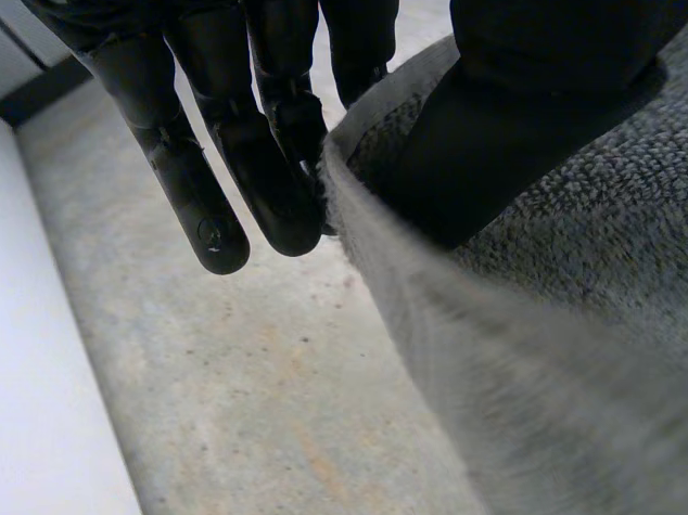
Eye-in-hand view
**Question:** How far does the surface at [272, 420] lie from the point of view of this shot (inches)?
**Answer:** 21.8 inches

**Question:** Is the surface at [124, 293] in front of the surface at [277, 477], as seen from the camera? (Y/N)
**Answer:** N

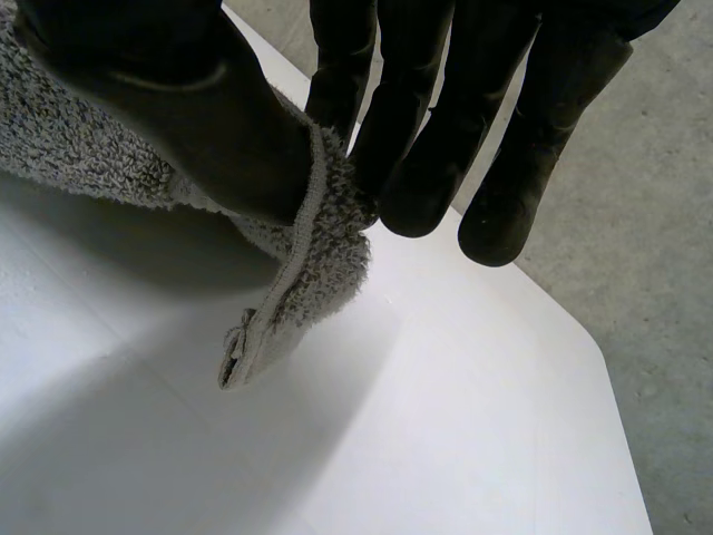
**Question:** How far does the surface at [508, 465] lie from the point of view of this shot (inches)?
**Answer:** 10.8 inches

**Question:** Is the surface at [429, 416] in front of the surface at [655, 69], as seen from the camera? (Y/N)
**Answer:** Y

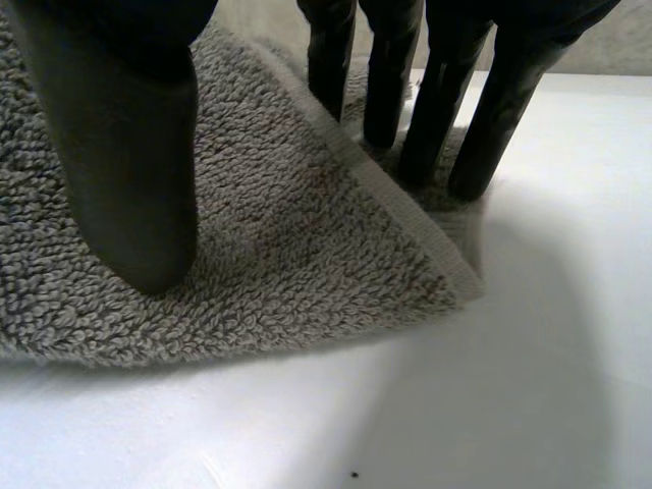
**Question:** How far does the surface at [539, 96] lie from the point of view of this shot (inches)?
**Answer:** 17.4 inches

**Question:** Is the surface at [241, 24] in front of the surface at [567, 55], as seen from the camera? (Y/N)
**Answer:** N

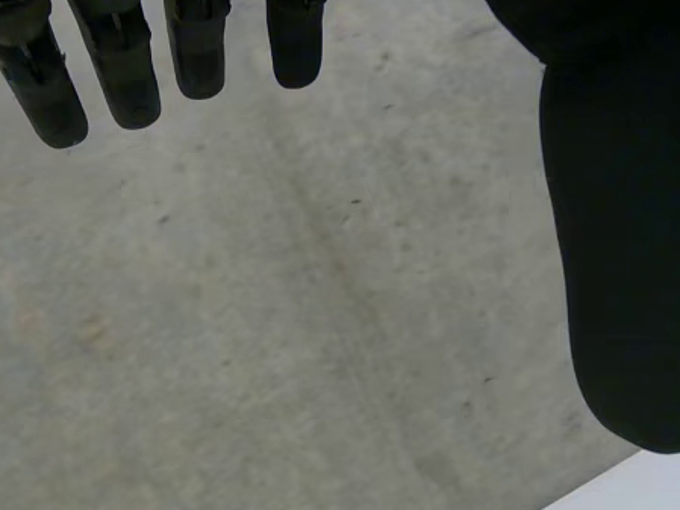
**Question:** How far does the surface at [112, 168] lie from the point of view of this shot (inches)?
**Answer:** 25.4 inches

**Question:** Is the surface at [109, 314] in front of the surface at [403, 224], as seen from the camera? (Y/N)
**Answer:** Y

